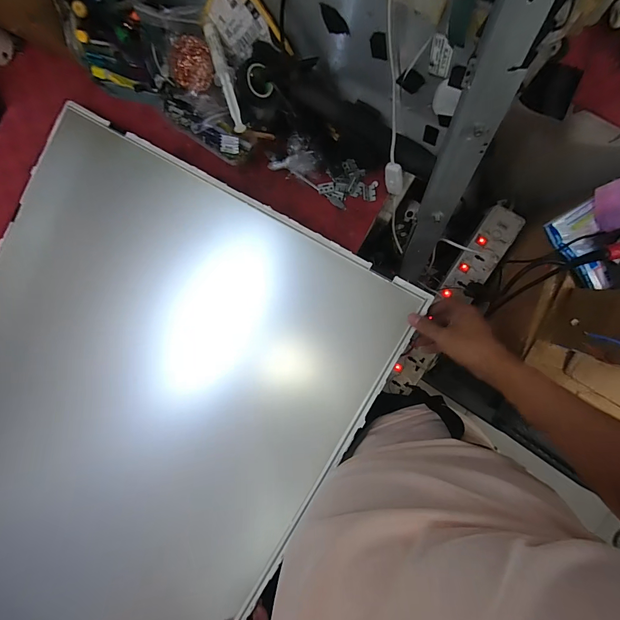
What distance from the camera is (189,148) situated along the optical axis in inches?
22.15

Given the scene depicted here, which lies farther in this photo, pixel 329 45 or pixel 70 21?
pixel 70 21

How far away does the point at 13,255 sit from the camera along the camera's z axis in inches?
22.99

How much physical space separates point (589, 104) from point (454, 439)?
44.6 centimetres

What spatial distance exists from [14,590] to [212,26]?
3.696 feet

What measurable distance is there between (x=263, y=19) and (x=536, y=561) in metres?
0.567

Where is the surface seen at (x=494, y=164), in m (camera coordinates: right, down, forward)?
(0.367, -0.289, 0.662)

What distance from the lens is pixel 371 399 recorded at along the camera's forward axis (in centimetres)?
48.3

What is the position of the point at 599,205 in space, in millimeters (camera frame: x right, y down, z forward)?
(372, -134, 429)

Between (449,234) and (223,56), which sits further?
(449,234)

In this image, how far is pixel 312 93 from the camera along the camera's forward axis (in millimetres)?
447

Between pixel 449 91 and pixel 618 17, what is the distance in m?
0.209

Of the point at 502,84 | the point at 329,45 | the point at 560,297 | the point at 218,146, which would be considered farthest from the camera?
the point at 218,146

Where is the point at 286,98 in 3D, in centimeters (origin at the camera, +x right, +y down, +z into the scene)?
(-3.2, -29.1, 45.8)

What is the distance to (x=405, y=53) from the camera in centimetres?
34.8

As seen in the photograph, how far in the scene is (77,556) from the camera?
75.6 centimetres

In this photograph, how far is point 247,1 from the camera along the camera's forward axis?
39.6cm

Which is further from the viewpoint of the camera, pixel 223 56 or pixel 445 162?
pixel 223 56

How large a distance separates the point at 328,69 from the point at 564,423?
0.480m

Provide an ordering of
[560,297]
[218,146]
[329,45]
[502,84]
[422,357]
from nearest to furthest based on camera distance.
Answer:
[502,84] < [329,45] < [560,297] < [218,146] < [422,357]

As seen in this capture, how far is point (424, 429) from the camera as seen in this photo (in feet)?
1.531

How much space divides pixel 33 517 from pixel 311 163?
956 mm

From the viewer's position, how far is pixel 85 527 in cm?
77.5
